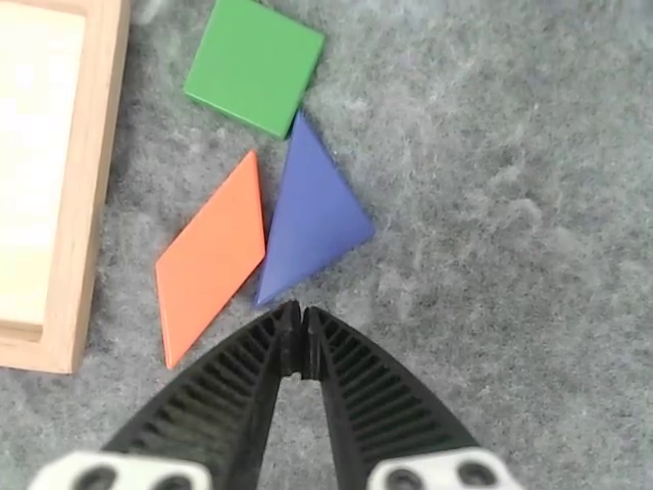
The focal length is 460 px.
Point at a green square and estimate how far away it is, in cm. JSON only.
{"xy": [257, 56], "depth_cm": 15.1}
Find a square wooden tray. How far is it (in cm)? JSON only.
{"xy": [62, 46], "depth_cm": 14.8}
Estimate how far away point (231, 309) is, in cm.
16.1
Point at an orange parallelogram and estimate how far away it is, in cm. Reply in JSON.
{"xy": [216, 252], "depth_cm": 15.3}
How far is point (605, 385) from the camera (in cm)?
17.9
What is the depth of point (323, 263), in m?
0.156
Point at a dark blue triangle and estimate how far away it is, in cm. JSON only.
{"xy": [320, 222], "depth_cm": 15.5}
